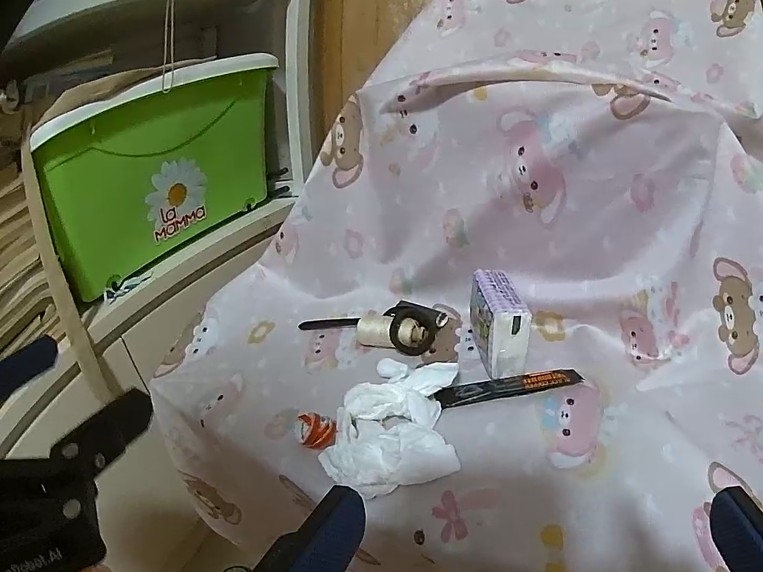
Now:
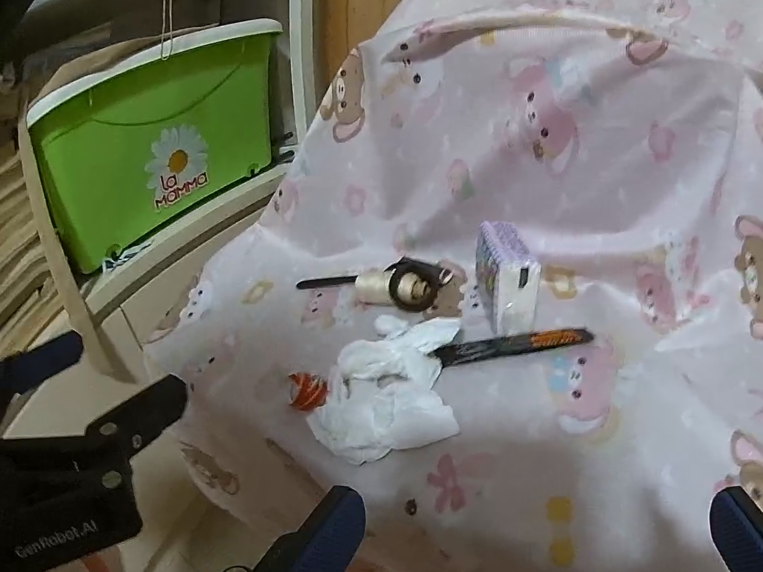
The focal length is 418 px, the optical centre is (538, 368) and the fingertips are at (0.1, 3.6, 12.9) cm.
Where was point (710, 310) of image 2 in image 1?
[690, 348]
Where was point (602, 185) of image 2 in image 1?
[589, 234]
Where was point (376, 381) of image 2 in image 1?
[382, 421]
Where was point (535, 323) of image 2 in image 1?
[527, 366]
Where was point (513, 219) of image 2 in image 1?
[506, 266]
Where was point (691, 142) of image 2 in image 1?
[671, 191]
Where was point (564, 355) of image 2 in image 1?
[554, 396]
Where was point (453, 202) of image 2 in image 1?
[448, 248]
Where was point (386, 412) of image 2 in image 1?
[393, 451]
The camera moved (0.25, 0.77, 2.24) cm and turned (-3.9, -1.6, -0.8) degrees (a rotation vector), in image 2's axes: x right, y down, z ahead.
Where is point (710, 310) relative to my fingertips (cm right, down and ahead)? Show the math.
In image 1: (690, 348)
Lens distortion: too large to triangulate
Depth ≈ 29.1 cm
Right of the camera ≈ 12.8 cm
Down from the camera ≈ -4.4 cm
Offset = (right, down, depth) - fingertips = (12.8, -4.4, 29.1) - (0.1, 3.6, 12.9) = (12.7, -8.0, 16.2) cm
If I closed now, would that point be between the fingertips? no
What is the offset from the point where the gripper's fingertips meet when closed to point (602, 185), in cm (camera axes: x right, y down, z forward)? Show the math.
In image 1: (589, 234)
Lens distortion: too large to triangulate
Depth ≈ 26.7 cm
Right of the camera ≈ 4.5 cm
Down from the camera ≈ -12.6 cm
Offset = (right, down, depth) - fingertips = (4.5, -12.6, 26.7) - (0.1, 3.6, 12.9) = (4.4, -16.2, 13.8) cm
If I closed now, would that point be between the fingertips? no
